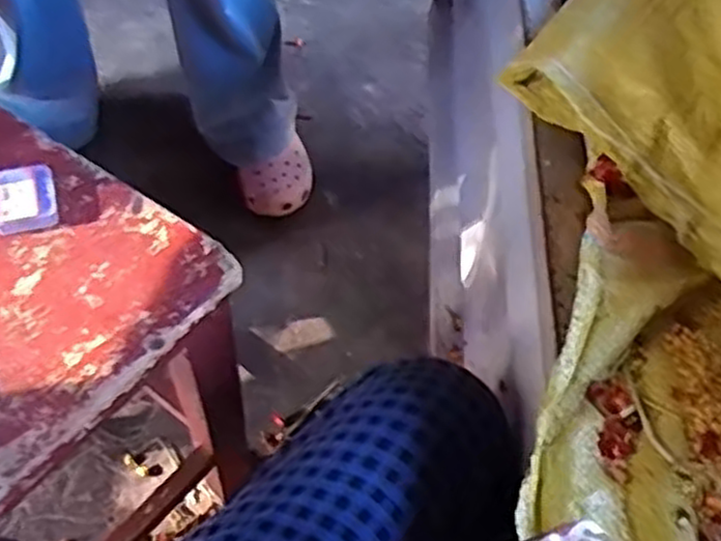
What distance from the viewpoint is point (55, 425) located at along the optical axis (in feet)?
1.552

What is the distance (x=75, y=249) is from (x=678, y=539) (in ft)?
1.358

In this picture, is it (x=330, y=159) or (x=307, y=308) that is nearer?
(x=307, y=308)

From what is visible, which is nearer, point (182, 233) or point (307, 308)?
point (182, 233)

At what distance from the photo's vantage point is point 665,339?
45.1cm

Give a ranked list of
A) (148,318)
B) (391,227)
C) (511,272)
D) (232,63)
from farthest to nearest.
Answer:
(391,227), (232,63), (511,272), (148,318)

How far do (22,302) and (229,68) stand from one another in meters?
0.646

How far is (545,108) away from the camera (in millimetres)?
572

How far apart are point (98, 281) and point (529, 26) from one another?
0.378 metres

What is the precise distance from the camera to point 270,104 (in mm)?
1171

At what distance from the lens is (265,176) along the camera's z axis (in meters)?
1.167

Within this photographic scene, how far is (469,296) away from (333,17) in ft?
3.085

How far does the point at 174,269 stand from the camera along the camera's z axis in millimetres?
538

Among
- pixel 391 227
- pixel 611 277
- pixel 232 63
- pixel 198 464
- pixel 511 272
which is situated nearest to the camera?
pixel 611 277

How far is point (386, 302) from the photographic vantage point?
1.110 metres

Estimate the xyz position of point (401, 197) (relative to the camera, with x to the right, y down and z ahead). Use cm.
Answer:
(6.4, -11.4, 122.4)

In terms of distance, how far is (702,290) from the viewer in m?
0.469

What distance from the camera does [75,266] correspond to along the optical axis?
1.767 ft

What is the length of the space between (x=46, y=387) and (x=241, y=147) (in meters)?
0.705

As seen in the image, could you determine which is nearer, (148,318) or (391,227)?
(148,318)

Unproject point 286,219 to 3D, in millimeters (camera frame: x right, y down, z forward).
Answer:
(-111, -77, 1176)

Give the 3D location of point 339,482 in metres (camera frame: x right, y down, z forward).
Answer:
(-0.012, 0.123, 0.462)

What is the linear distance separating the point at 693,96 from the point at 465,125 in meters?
0.343
